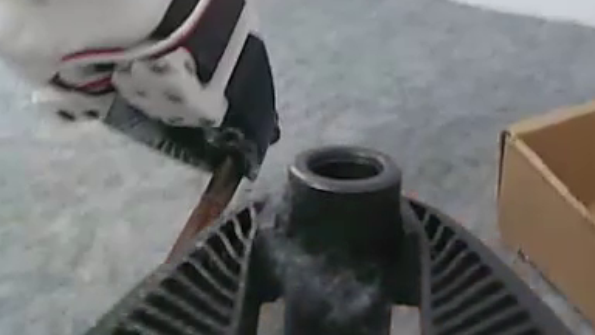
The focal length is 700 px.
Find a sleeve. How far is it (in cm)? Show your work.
Position in the image: (340, 259)
Opposite edges: (272, 269), (404, 259)
Apparent span = √((404 - 272)² + (269 - 259)²) = 132 px
Actual span ≈ 2.1 cm
Distance from the camera = focal length · actual span / apparent span = 700 · 2.1 / 132 = 11.1 cm
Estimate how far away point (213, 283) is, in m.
0.10
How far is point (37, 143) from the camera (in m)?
0.33
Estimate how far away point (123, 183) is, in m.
0.30
